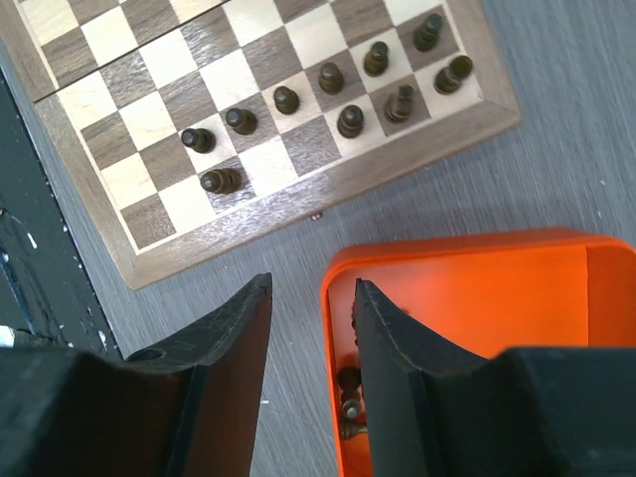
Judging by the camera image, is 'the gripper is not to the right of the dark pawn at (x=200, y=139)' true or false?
false
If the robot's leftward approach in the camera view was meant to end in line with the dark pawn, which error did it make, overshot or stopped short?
stopped short
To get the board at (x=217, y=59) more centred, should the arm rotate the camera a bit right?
no
